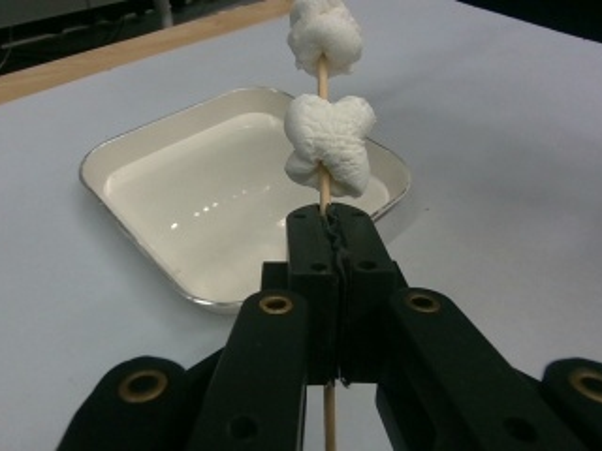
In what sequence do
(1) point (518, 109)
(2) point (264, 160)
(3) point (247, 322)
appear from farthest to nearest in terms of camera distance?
1. (1) point (518, 109)
2. (2) point (264, 160)
3. (3) point (247, 322)

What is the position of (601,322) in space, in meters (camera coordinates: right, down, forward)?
(0.142, 0.046, 0.197)

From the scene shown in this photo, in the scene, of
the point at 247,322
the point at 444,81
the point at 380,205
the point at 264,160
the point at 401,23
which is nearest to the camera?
the point at 247,322

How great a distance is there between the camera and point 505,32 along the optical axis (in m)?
0.442

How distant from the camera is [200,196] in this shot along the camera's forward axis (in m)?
0.241

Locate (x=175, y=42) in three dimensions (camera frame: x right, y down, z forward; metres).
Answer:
(-0.135, -0.197, 0.433)

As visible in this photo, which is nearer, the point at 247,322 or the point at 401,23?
the point at 247,322

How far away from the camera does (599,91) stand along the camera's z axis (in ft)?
1.174

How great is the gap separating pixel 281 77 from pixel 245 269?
207 millimetres

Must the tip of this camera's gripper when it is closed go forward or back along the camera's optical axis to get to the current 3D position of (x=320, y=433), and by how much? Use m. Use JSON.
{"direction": "forward", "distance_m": 0.041}

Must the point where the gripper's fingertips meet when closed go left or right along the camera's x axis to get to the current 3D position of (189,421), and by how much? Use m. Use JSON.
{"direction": "left", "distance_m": 0.021}

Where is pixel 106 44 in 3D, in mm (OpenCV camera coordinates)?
(-839, -782, 1719)

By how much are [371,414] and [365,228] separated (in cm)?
10.0

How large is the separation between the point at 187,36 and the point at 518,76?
1.102ft

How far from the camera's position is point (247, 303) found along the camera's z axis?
0.239 ft

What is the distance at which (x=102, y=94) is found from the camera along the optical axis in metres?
0.319

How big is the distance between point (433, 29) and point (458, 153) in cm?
22.4

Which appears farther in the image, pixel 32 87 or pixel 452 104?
pixel 32 87

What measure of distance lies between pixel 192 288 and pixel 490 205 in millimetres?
180

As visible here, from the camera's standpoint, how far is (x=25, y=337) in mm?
175

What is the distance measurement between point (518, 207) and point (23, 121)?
34.2 centimetres

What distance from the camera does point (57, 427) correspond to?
0.495ft

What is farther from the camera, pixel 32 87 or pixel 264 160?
pixel 32 87

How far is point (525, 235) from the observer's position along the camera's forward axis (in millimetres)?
234

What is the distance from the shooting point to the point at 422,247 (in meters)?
0.224

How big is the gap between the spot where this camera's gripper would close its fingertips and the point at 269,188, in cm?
14.0

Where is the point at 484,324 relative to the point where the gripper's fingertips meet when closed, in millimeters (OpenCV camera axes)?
(80, 39, 79)
